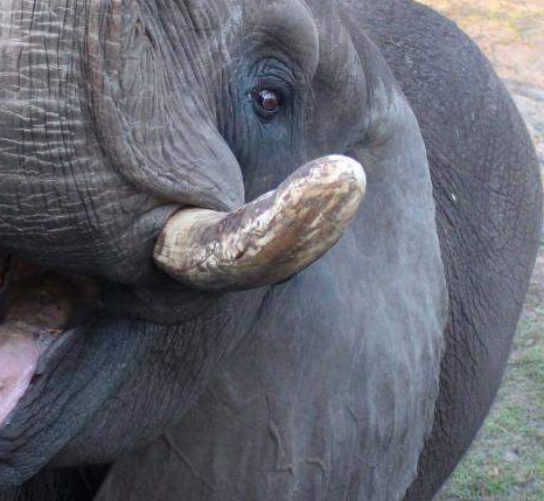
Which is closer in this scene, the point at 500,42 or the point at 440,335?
the point at 440,335

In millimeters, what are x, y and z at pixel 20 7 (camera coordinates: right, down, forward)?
(-260, -251, 1645)

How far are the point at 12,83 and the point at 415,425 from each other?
1.25 meters

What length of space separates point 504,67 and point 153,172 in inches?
267

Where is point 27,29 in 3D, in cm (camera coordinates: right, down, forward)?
(-25, -23, 165)

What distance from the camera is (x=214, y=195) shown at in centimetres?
193

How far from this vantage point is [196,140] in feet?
6.41

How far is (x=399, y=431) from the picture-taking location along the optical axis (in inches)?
104

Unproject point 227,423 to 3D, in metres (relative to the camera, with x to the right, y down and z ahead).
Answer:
(-0.07, 0.26, 2.42)

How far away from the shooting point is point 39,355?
193 centimetres

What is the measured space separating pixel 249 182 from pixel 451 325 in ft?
4.07

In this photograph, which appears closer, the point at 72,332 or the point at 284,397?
the point at 72,332

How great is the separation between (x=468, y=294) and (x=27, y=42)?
1959 millimetres

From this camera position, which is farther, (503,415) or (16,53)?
(503,415)

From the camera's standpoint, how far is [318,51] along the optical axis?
7.50ft

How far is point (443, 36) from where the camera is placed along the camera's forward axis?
3887 mm

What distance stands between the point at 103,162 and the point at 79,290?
250 millimetres

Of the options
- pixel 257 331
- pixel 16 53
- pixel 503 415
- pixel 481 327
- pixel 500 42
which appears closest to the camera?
pixel 16 53

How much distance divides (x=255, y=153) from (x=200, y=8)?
264mm

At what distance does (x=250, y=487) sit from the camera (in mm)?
2457

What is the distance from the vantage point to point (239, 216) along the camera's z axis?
5.78ft

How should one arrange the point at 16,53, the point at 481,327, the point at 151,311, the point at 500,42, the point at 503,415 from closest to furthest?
the point at 16,53 < the point at 151,311 < the point at 481,327 < the point at 503,415 < the point at 500,42

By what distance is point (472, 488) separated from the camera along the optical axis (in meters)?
4.86
